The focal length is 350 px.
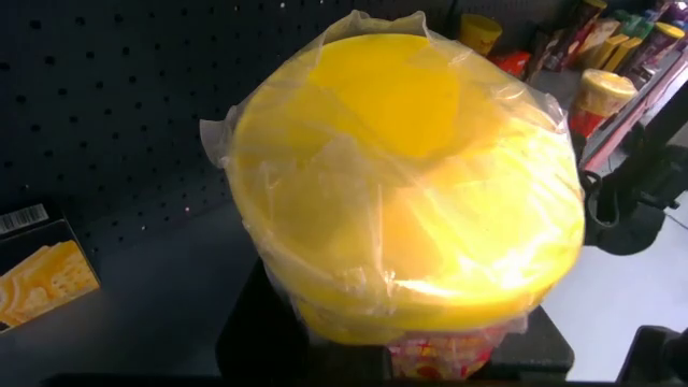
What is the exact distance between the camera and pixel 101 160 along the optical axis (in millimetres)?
312

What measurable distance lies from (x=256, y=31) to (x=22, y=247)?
0.269 metres

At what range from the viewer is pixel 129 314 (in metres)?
0.340

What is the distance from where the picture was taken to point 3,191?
0.273 metres

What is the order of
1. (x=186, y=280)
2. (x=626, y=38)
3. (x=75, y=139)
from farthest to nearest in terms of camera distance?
(x=626, y=38) → (x=186, y=280) → (x=75, y=139)

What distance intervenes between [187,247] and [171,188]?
7.1 centimetres

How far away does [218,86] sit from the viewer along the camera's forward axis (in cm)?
35.1

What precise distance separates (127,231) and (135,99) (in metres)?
0.153

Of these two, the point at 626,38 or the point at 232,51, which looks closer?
the point at 232,51

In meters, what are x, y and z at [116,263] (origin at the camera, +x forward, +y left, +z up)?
(0.372, 0.244, -0.072)

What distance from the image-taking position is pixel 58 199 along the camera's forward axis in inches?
12.07

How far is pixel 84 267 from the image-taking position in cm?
32.2

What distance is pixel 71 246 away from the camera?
299 mm

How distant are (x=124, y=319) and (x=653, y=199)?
54.3cm

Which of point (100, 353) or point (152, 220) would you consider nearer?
point (100, 353)

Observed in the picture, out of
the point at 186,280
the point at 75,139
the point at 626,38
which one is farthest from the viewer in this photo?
the point at 626,38

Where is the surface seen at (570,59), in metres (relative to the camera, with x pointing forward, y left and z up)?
(1.054, -0.675, 0.411)

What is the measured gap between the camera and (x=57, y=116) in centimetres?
26.7

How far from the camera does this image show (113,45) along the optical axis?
26.3 cm

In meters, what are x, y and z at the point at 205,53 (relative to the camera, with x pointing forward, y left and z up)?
(0.320, 0.127, 0.130)

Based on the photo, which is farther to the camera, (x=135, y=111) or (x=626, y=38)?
(x=626, y=38)

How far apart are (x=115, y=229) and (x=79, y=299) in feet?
0.241

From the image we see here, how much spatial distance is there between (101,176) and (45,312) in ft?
0.450
